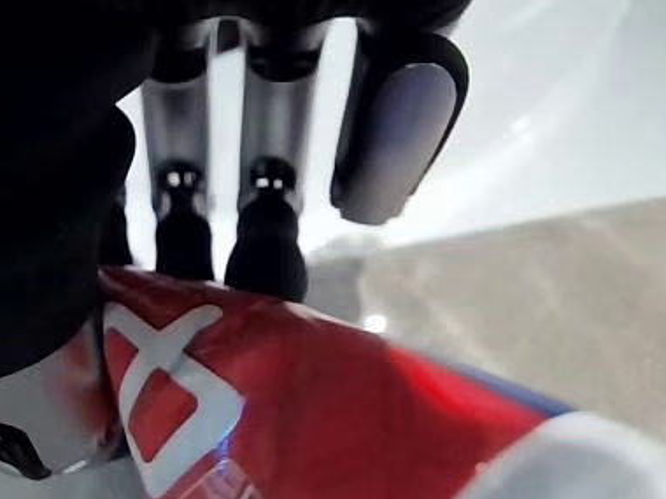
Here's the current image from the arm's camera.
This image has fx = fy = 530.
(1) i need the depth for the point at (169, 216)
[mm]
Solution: 124 mm, roughly.
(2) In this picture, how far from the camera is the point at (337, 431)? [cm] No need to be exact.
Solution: 7 cm.
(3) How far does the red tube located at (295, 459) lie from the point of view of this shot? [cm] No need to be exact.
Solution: Depth: 7 cm.
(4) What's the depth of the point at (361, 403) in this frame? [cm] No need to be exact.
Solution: About 7 cm.
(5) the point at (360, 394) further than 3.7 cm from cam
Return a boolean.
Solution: true
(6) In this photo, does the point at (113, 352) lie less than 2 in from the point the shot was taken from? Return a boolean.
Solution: false
